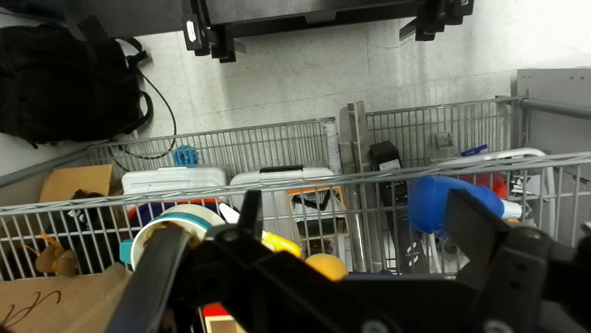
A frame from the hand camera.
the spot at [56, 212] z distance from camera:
58.9 cm
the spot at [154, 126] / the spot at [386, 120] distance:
81.9 cm
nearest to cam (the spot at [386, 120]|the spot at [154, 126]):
the spot at [386, 120]
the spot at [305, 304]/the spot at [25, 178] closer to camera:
the spot at [305, 304]
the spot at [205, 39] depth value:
36.3 cm
